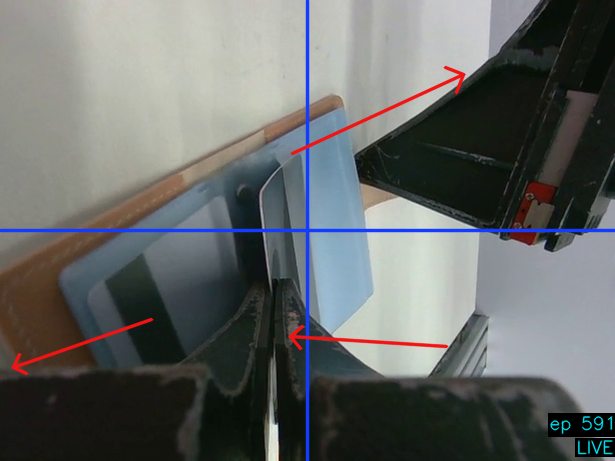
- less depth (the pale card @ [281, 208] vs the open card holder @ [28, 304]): The open card holder.
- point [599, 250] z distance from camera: 51.0 cm.
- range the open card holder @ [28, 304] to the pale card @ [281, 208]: 8.5 cm.
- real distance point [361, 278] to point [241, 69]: 11.8 cm.
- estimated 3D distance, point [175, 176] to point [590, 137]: 12.0 cm.
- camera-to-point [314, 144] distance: 17.3 cm.
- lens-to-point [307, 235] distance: 17.0 cm.
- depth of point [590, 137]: 13.0 cm.
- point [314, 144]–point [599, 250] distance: 47.5 cm.
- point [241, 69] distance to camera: 14.0 cm.
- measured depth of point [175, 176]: 11.9 cm.
